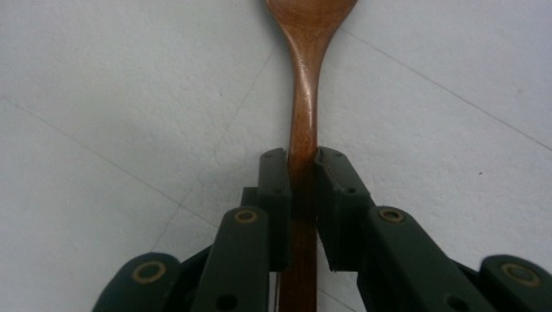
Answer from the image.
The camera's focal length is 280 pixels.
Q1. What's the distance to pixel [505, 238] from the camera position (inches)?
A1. It's roughly 4.3 in from the lens.

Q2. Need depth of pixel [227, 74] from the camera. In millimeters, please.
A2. It's about 111 mm away.

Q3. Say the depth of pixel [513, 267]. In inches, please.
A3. That's 2.2 in.

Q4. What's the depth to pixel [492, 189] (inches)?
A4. Looks like 4.4 in.

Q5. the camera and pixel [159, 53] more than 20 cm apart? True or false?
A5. False.

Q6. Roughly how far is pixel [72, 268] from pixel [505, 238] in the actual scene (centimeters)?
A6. About 17.1 cm, straight-line.

